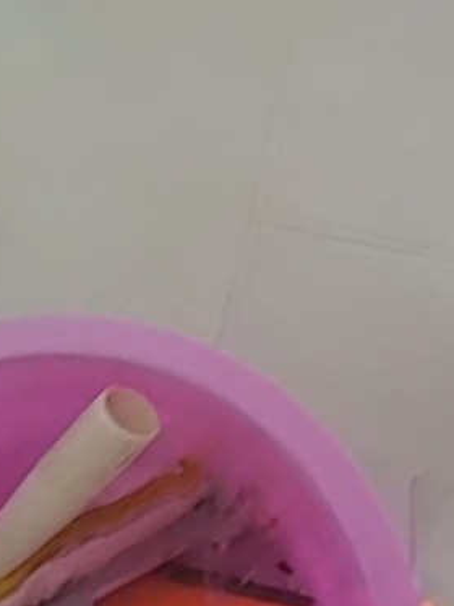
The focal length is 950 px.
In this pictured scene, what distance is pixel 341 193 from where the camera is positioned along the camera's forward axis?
753mm

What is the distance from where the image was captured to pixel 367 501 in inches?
15.38

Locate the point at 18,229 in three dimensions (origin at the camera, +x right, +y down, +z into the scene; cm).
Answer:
(-20.8, -7.5, 98.0)

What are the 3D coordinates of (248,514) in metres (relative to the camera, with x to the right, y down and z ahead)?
(0.015, 0.135, 0.619)

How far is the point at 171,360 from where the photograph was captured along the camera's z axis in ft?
1.340

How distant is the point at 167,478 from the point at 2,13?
0.614 meters

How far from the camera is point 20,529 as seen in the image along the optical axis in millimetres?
455

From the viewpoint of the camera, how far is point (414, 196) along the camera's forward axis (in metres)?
0.724

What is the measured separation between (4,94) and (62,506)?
0.661 meters

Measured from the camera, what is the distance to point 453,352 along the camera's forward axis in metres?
0.743

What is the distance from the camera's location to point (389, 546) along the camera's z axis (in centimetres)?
38.5

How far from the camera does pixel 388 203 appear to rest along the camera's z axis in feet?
2.411

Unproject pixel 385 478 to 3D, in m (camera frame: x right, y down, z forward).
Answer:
(0.132, 0.146, 0.791)

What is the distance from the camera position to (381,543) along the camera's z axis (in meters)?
0.386
